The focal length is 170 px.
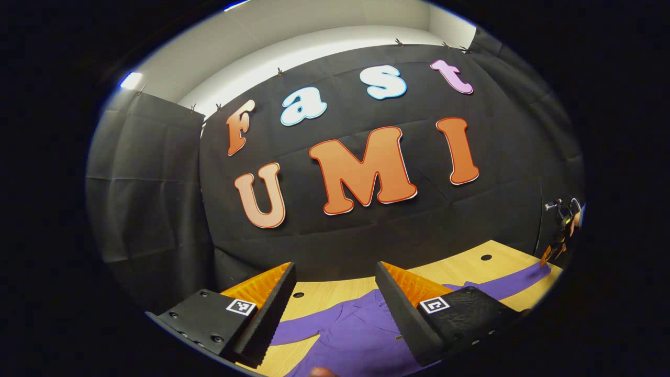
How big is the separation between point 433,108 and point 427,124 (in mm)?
106

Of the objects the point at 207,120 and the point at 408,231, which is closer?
the point at 408,231

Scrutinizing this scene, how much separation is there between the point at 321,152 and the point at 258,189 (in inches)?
15.77

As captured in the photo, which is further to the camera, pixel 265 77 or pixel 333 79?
pixel 265 77

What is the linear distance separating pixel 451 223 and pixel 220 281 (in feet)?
4.555

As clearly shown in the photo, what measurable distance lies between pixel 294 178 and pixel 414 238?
612 mm

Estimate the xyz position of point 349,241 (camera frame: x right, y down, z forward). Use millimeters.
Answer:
(66, 251, 708)

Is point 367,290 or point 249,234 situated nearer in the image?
point 367,290

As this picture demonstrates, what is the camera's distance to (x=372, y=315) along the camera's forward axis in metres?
0.406

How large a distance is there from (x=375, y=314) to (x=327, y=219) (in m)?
0.485

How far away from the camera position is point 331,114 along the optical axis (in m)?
0.689

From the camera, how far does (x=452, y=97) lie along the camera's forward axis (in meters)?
0.504

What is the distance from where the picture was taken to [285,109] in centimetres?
77.1

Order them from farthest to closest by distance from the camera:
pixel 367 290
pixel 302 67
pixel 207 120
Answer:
1. pixel 207 120
2. pixel 302 67
3. pixel 367 290

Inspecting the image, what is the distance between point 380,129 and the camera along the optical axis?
0.616 m

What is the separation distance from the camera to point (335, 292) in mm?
651

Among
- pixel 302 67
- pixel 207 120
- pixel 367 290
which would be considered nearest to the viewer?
pixel 367 290

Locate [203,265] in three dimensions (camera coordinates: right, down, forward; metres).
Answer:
(-0.829, 0.532, 0.713)

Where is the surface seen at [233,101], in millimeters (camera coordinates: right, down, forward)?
(-749, -758, 899)

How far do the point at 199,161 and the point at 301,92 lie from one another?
0.918 meters

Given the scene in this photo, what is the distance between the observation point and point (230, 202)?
34.15 inches

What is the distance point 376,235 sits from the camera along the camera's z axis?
26.66 inches

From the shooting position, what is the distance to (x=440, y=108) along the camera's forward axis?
532 mm
